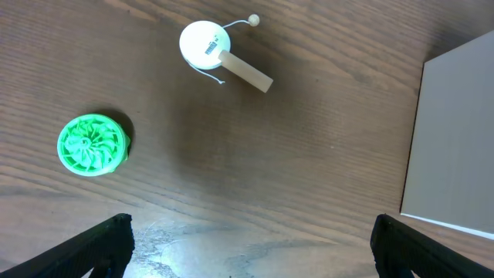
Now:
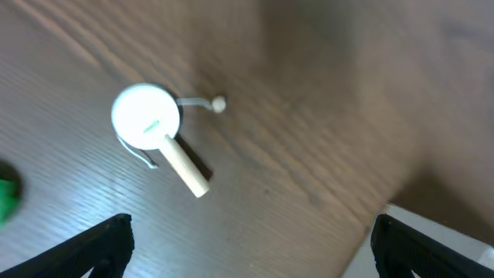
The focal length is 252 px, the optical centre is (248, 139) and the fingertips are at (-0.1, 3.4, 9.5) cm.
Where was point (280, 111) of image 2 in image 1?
[302, 14]
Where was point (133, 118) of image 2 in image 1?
[195, 46]
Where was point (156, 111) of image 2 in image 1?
[209, 36]
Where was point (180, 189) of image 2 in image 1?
[248, 96]
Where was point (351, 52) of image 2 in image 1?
out of view
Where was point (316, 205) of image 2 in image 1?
[363, 81]
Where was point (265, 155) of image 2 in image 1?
[304, 51]
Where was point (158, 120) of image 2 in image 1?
[214, 42]
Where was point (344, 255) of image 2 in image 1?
[408, 119]
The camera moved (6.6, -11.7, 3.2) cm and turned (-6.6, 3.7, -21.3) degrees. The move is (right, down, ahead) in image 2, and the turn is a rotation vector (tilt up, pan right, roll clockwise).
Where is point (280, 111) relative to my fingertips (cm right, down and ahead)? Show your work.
Match in image 1: (302, 14)
Lens distortion: small
Without the rotation = (302, 14) rotated by (6.6, -3.7, 21.3) degrees = (337, 6)
Parallax in y = 6 - 111 = -105 px
Pixels from centre = 6 - 139 = -133 px
Depth = (focal length × move down - pixels from centre × move ahead) / parallax = (252 × (-11.7) - (-133) × 3.2) / (-105) = (-2948.4 - (-425.6)) / (-105) = -2522.8 / (-105) = 24.0 cm
Right of the camera = (x - centre x) × depth / focal length = (280 - 248) × 24.0 / 252 = 3.0 cm
Down from the camera = (y - centre y) × depth / focal length = (111 - 139) × 24.0 / 252 = -2.7 cm
From the fingertips = (right, down, depth) - fingertips = (3.0, -2.7, 24.0) - (-0.1, 3.4, 9.5) = (3.1, -6.1, 14.5) cm
Between the fingers? no
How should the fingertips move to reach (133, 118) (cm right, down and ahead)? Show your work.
Match in image 1: (195, 46)
Lens distortion: small
Without the rotation = (195, 46) rotated by (6.6, -3.7, 21.3) degrees = (220, -7)
Parallax in y = -7 - 118 = -125 px
Pixels from centre = -7 - 139 = -146 px
Depth = (focal length × move down - pixels from centre × move ahead) / parallax = (252 × (-11.7) - (-146) × 3.2) / (-125) = (-2948.4 - (-467.2)) / (-125) = -2481.2 / (-125) = 19.8 cm
Right of the camera ≈ -9.2 cm
Down from the camera ≈ -1.7 cm
From the fingertips = (right, down, depth) - fingertips = (-9.2, -1.7, 19.8) - (-0.1, 3.4, 9.5) = (-9.1, -5.1, 10.3) cm
Between the fingers? no
